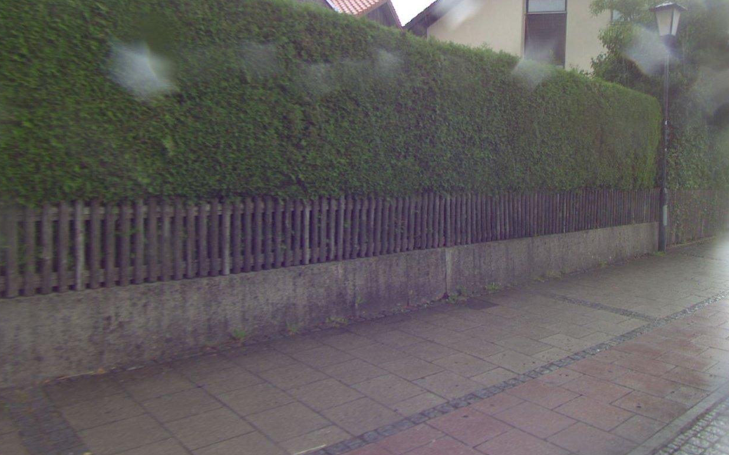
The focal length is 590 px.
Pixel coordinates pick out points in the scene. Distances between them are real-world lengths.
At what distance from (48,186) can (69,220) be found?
10.2 inches

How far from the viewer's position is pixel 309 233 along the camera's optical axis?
5.13 metres

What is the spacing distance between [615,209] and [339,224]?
17.7ft

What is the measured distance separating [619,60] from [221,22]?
359 inches

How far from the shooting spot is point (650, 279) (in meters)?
7.15

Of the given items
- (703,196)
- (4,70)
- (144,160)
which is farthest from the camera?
(703,196)

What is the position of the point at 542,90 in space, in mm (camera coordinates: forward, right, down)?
(7014, 2212, -1636)

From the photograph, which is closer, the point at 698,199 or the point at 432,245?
the point at 432,245

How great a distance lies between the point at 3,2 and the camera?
344cm

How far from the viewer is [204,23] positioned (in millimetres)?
4192

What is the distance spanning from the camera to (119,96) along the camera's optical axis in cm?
387

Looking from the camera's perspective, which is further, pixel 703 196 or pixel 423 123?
pixel 703 196

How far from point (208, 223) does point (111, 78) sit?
1.20 m

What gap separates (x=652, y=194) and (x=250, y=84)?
7786 mm

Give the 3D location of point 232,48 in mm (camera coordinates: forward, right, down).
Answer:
(4343, -970, -1280)

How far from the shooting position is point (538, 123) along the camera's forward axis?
701 centimetres

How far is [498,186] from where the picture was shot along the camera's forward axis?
262 inches

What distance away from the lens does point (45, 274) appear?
377cm

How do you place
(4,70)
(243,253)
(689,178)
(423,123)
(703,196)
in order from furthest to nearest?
(703,196) > (689,178) > (423,123) > (243,253) > (4,70)

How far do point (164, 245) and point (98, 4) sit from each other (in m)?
1.58

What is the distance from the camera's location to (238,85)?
440cm

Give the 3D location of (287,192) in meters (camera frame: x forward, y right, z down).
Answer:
(4.79, -0.62, -0.28)
